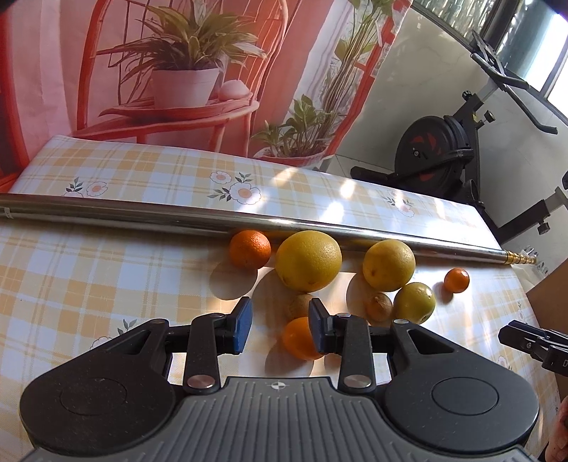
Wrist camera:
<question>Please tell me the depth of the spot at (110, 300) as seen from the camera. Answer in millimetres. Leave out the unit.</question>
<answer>184</answer>
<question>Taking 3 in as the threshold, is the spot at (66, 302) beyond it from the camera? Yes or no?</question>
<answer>Yes.</answer>
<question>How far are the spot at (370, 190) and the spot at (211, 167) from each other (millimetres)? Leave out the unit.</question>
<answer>252</answer>
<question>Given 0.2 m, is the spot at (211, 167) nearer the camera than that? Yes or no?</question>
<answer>No.</answer>
